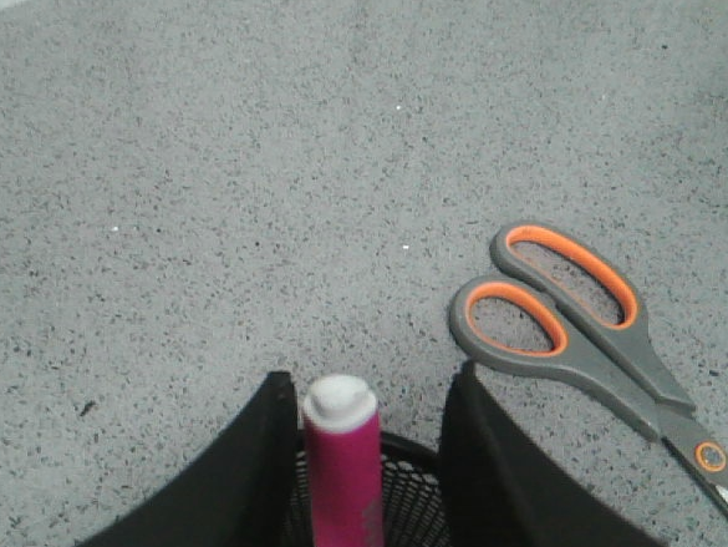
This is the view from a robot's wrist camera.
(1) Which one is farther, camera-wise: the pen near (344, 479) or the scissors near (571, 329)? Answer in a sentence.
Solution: Between the pen near (344, 479) and the scissors near (571, 329), the more distant from the lens is the scissors.
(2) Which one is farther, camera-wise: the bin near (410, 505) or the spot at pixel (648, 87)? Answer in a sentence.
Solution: Between the bin near (410, 505) and the spot at pixel (648, 87), the more distant from the lens is the spot at pixel (648, 87).
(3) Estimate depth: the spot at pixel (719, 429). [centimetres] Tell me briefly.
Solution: The depth of the spot at pixel (719, 429) is 25 centimetres.
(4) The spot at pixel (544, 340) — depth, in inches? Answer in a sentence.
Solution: From where the picture was taken, the spot at pixel (544, 340) is about 11 inches away.
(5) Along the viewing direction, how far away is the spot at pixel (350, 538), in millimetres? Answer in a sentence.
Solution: The z-distance from the camera to the spot at pixel (350, 538) is 133 millimetres.
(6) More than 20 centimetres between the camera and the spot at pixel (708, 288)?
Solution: Yes.
